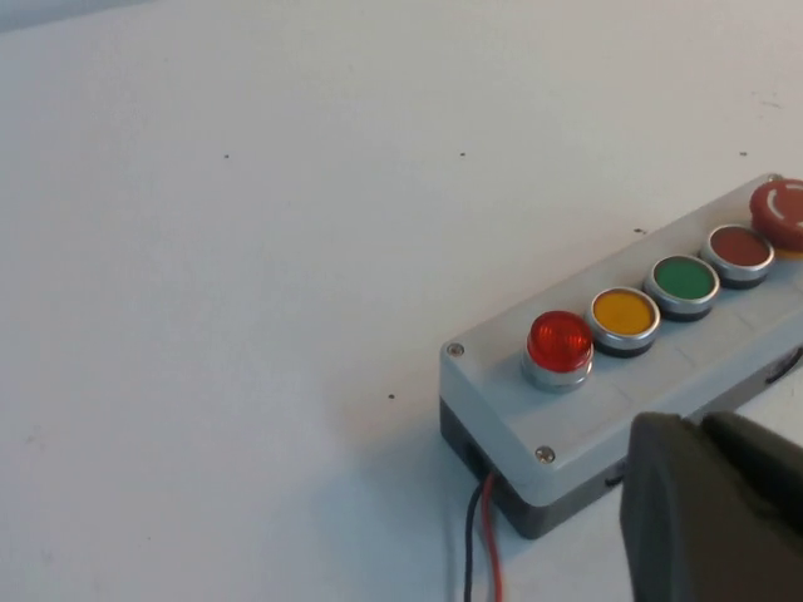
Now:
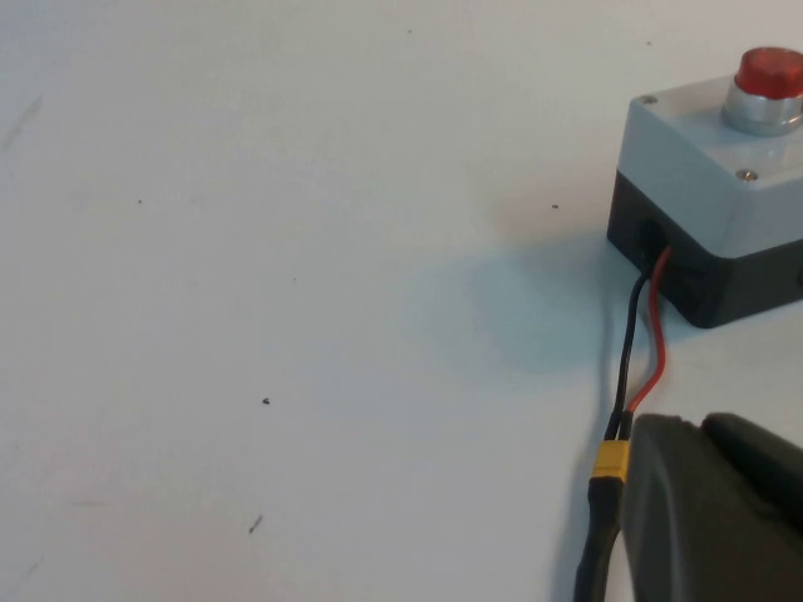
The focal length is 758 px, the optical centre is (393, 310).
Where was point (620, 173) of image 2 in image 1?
[442, 399]
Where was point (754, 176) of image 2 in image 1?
[551, 454]
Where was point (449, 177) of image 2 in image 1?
[287, 367]
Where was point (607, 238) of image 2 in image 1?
[441, 434]
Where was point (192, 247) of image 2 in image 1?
[34, 505]
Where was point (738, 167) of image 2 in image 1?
[537, 444]
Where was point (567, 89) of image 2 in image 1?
[391, 229]
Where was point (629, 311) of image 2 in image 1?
[466, 534]
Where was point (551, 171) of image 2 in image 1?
[383, 347]
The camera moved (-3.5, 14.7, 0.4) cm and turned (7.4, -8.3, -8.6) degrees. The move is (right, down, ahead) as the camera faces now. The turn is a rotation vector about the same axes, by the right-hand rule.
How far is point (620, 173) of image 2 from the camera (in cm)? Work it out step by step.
Match in image 1: (442, 399)
Lens distortion: small
Corrected for the turn = (442, 399) rotated by (-7.4, 8.3, 8.6) degrees = (534, 518)
Shift in y = 518 - 173 = 345 px
Pixels from centre = 518 - 310 = 208 px
Depth = (focal length · move down - pixels from centre · move ahead) / shift = (758 · 14.7 - 208 · 0.4) / 345 = (11142.6 - 83.2) / 345 = 11059.4 / 345 = 32.1 cm
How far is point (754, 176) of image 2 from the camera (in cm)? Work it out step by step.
Match in image 1: (551, 454)
Lens distortion: small
Corrected for the turn = (551, 454) rotated by (-7.4, 8.3, 8.6) degrees = (645, 599)
Shift in y = 599 - 176 = 423 px
Pixels from centre = 599 - 310 = 289 px
Depth = (focal length · move down - pixels from centre · move ahead) / shift = (758 · 14.7 - 289 · 0.4) / 423 = (11142.6 - 115.6) / 423 = 11027 / 423 = 26.1 cm
